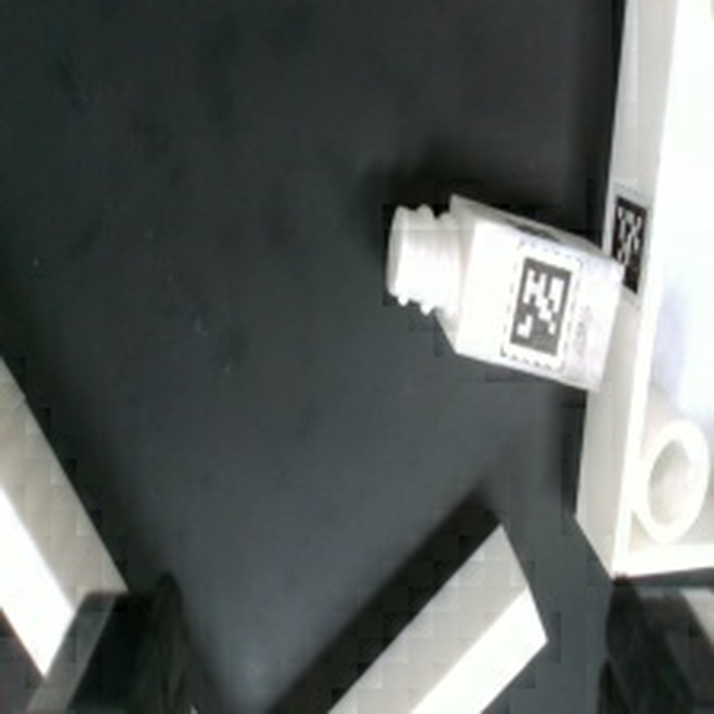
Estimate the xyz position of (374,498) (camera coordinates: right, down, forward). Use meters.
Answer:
(0.006, 0.039, 0.234)

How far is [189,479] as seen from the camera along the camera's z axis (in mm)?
219

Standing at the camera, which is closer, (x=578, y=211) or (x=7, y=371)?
(x=7, y=371)

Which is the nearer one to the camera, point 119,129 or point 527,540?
point 119,129

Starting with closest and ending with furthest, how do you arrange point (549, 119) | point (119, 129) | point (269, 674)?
point (119, 129)
point (549, 119)
point (269, 674)

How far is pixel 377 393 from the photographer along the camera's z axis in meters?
0.225

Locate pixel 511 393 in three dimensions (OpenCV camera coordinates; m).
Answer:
(0.070, 0.011, 0.235)

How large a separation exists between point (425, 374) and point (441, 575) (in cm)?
6.1

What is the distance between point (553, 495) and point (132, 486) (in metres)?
0.195

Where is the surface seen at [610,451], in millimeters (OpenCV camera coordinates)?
(108, 24, 220)

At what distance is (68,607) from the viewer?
0.192m

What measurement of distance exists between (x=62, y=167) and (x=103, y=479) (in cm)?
7.3

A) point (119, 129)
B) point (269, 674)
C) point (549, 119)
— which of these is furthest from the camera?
point (269, 674)

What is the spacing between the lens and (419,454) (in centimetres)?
23.3

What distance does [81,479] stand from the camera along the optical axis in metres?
0.211

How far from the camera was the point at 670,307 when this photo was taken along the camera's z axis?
9.31 inches

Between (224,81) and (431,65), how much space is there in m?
0.081

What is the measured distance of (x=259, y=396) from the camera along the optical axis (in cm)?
21.7

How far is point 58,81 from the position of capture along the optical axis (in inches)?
7.22

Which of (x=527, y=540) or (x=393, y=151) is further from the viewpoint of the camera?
(x=527, y=540)

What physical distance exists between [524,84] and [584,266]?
1.95 inches

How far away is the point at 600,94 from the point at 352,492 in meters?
0.145

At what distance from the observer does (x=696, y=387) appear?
0.810 ft
